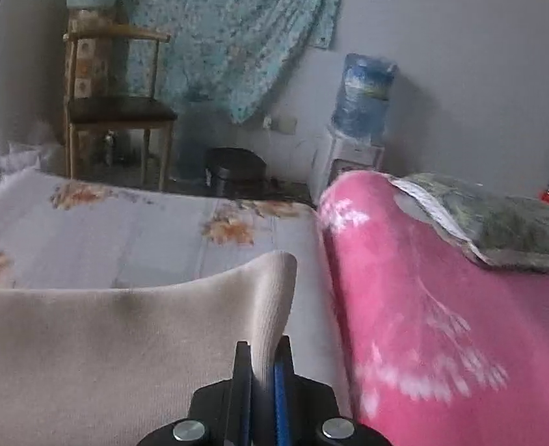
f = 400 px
The scene depth at the bed at 133,228 is 0.57m.
Between the spot at pixel 181,359 and the spot at pixel 400,101, the distance is 1.97m.
From the viewpoint of this photo, the spot at pixel 313,412 is 0.08m away.
